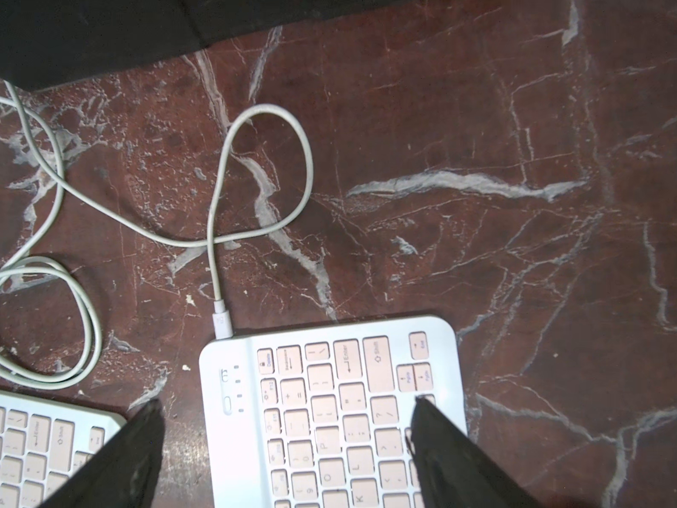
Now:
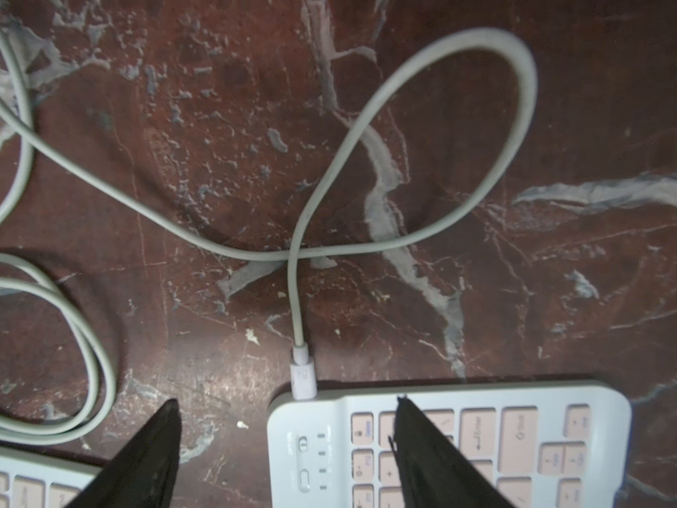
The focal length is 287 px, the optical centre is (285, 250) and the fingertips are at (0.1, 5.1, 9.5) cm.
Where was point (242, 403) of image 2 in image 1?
[185, 350]
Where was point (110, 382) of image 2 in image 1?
[99, 340]
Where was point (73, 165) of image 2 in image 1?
[85, 197]
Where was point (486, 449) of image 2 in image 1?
[355, 371]
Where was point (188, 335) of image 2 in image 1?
[149, 302]
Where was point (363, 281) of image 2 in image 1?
[259, 256]
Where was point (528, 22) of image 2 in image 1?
[335, 94]
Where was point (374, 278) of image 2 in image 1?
[265, 253]
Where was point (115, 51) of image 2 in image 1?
[110, 135]
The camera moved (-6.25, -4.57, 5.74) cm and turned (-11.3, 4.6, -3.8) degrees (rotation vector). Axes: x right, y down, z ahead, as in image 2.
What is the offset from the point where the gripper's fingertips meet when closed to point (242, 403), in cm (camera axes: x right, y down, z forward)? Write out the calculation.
In image 1: (185, 350)
Lens distortion: small
Without the rotation = (185, 350) rotated by (11.3, -4.6, 3.8) degrees = (159, 285)
Disparity in y = 285 - 403 = -118 px
Pixels from centre = 285 - 250 = 35 px
Depth = (focal length * move down - pixels from centre * move ahead) / disparity = (287 * (-4.57) - 35 * 5.74) / (-118) = (-1311.59 - 200.9) / (-118) = -1512.49 / (-118) = 12.8 cm
Right of the camera ~ -1.9 cm
Down from the camera ~ 6.4 cm
Offset = (right, down, depth) - fingertips = (-1.9, 6.4, 12.8) - (0.1, 5.1, 9.5) = (-2.0, 1.3, 3.3) cm
Between the fingers? no
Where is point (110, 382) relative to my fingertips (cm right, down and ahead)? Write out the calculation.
In image 1: (99, 340)
Lens distortion: small
Without the rotation = (99, 340) rotated by (11.3, -4.6, 3.8) degrees = (69, 271)
Disparity in y = 271 - 382 = -111 px
Pixels from centre = 271 - 250 = 21 px
Depth = (focal length * move down - pixels from centre * move ahead) / disparity = (287 * (-4.57) - 21 * 5.74) / (-111) = (-1311.59 - 120.54) / (-111) = -1432.13 / (-111) = 12.9 cm
Right of the camera ~ -7.9 cm
Down from the camera ~ 5.6 cm
Offset = (right, down, depth) - fingertips = (-7.9, 5.6, 12.9) - (0.1, 5.1, 9.5) = (-8.0, 0.5, 3.4) cm
Between the fingers? no
